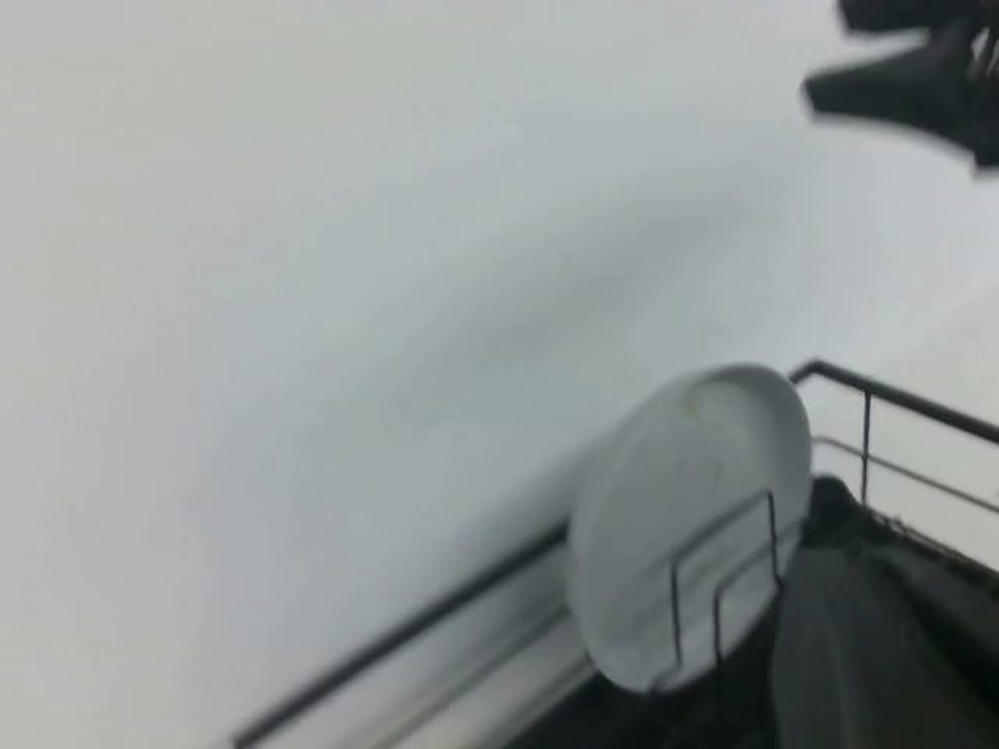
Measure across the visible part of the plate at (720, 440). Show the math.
True size ≈ 17.9 cm
Edge pixels: (593, 662), (770, 370)
Apparent size = √((770 - 593)² + (662 - 370)²) = 341 px
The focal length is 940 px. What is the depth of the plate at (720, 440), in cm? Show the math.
Depth = focal length × true size / apparent size = 940 × 17.9 / 341 = 49.3 cm
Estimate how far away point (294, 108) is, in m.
0.406
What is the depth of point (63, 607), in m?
0.417
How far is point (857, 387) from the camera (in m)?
0.579
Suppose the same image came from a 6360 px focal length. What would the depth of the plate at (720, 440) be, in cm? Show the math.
Depth = focal length × true size / apparent size = 6360 × 17.9 / 341 = 333.9 cm
